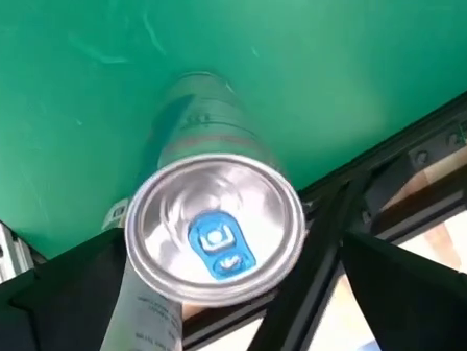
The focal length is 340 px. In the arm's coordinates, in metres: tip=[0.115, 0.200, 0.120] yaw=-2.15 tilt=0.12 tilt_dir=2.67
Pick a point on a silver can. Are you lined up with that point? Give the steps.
Silver can: at (216, 220)
Going straight down, the gripper lands at: (238, 243)
Gap right in the image ≈ -0.008 m
Gap up in the image ≈ 0.014 m
Image right, in the arm's axes = (cos(yaw), sin(yaw)) = (cos(-2.15), sin(-2.15)) = (-0.547, -0.837)
Image up, in the arm's axes = (-sin(yaw), cos(yaw)) = (0.837, -0.547)
Move = gap right · image right + gap up · image up = -0.008 · (-0.547, -0.837) + 0.014 · (0.837, -0.547) = (0.016, -0.001) m
New position = tip + move = (0.115, 0.200) + (0.016, -0.001) = (0.131, 0.199) m
Length of the move = √(0.016² + (-0.001)²) = 0.016 m
Lined up (within 0.02 m)? 0.016 < 0.02, so yes
